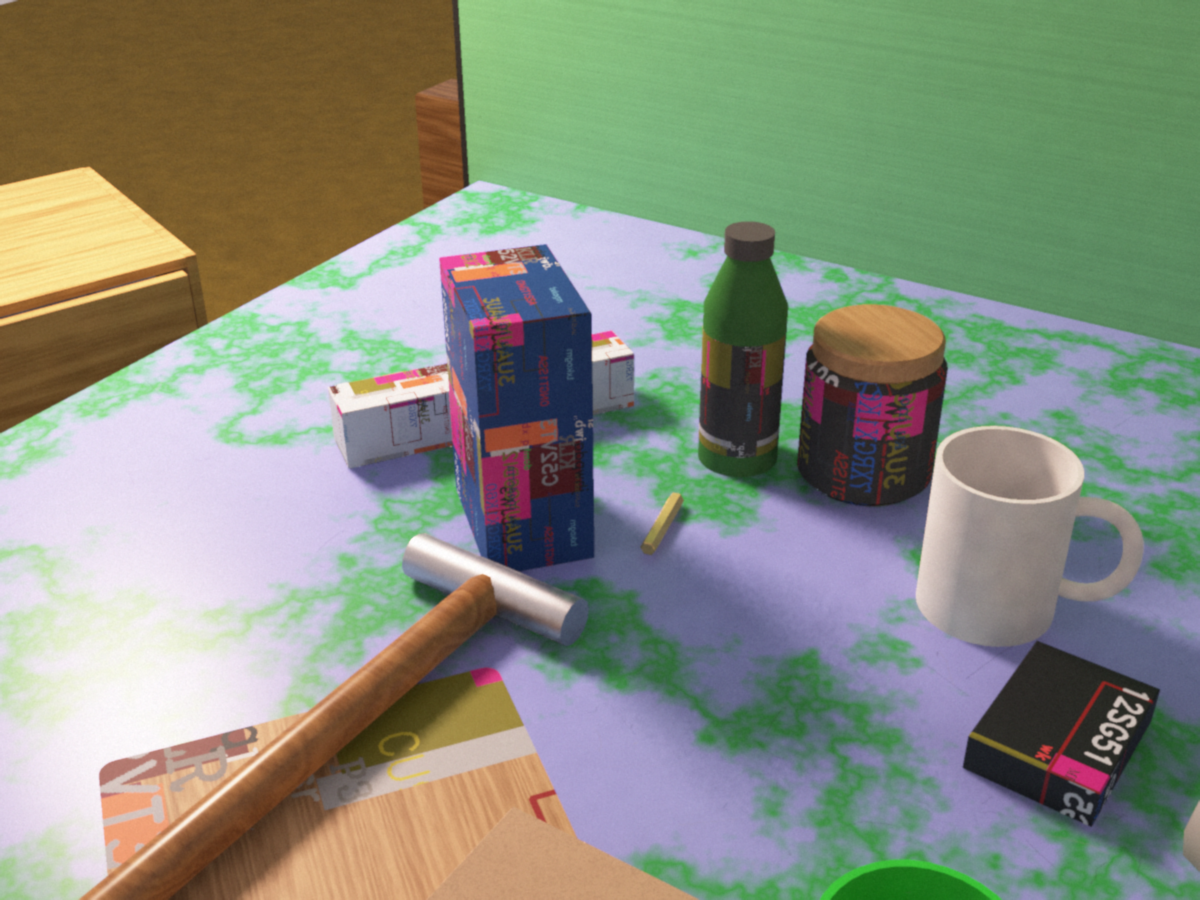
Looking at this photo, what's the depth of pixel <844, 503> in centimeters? 85.0cm.
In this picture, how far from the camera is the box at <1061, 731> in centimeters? 64.8cm.
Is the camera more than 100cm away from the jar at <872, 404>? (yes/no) No.
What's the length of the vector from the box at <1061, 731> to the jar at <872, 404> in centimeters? 23.0cm.
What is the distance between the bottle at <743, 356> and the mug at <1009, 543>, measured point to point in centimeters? 20.7cm.
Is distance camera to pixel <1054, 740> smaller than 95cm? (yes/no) Yes.
